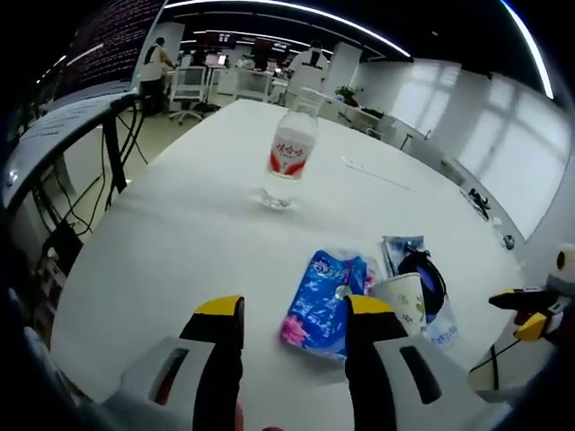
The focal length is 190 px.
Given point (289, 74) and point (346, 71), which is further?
point (346, 71)

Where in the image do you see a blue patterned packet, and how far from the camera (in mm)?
(322, 306), 184 mm

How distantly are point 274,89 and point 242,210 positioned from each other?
9.638 feet

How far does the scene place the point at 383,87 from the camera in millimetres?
3872

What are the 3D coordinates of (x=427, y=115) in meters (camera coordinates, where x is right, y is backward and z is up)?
(2.471, -2.524, 1.837)

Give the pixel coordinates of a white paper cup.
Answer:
[402,301]

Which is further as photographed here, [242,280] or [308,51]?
[308,51]

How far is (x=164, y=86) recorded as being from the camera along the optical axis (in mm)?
1999

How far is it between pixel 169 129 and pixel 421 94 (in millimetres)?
4541

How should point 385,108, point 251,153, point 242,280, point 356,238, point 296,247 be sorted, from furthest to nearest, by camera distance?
point 385,108 → point 251,153 → point 356,238 → point 296,247 → point 242,280

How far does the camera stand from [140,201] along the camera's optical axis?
21.5 centimetres

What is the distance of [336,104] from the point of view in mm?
2740

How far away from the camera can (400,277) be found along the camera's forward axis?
169 mm

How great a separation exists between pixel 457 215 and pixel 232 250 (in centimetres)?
86.7

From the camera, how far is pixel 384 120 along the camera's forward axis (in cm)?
272.6

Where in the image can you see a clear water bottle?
(287, 157)

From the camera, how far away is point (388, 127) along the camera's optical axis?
2.699m

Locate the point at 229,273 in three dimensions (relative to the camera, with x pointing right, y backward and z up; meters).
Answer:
(-0.070, -0.192, -0.064)

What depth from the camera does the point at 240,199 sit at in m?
0.282

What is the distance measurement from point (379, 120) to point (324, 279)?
3.492m
